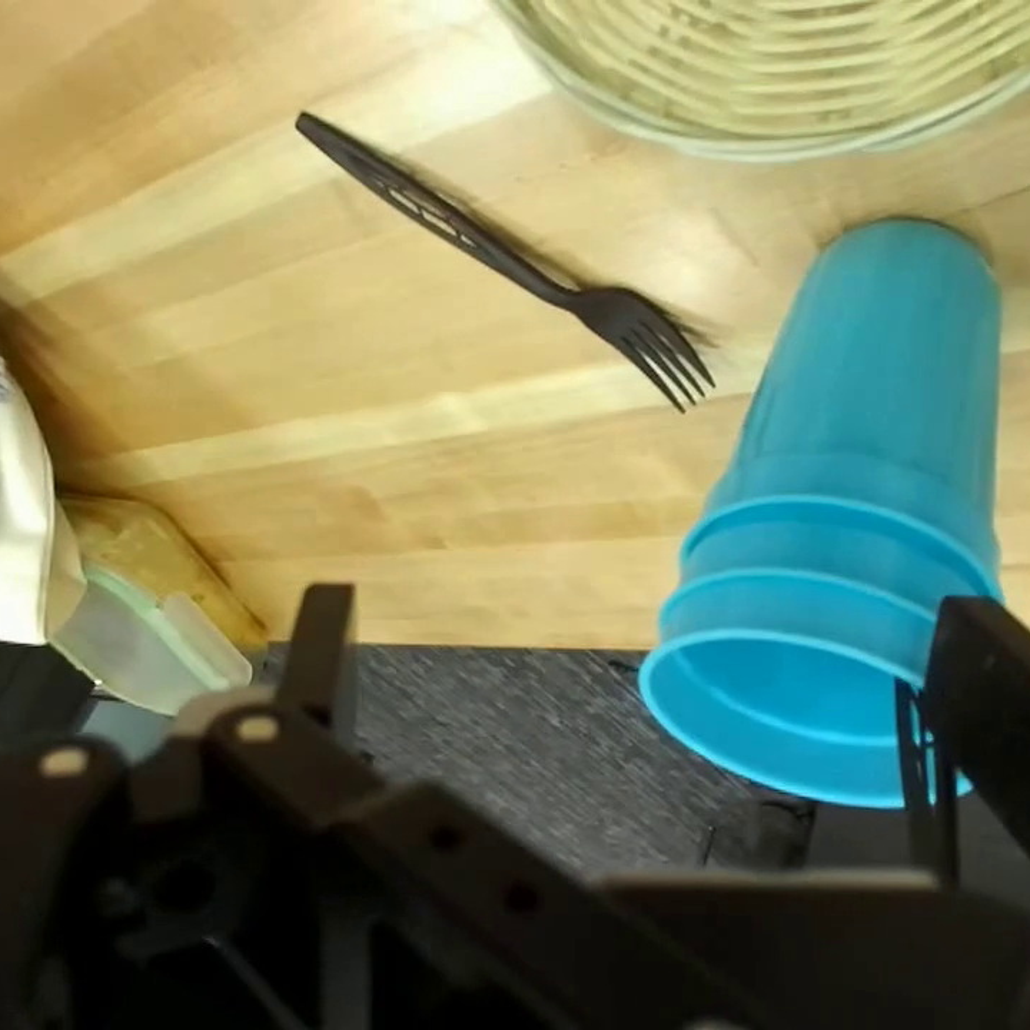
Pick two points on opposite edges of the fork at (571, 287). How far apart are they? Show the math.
Actual size ≈ 15.3 cm
Endpoints: (358, 137), (713, 388)
Apparent size = √((713 - 358)² + (388 - 137)²) = 435 px
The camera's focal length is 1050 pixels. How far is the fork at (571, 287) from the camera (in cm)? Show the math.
Distance = focal length × actual size / apparent size = 1050 × 15.3 / 435 = 36.9 cm
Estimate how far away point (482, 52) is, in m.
0.309
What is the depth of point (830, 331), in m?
0.269
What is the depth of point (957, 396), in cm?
25.8
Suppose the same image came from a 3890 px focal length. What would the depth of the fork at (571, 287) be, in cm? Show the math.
Distance = focal length × actual size / apparent size = 3890 × 15.3 / 435 = 136.8 cm
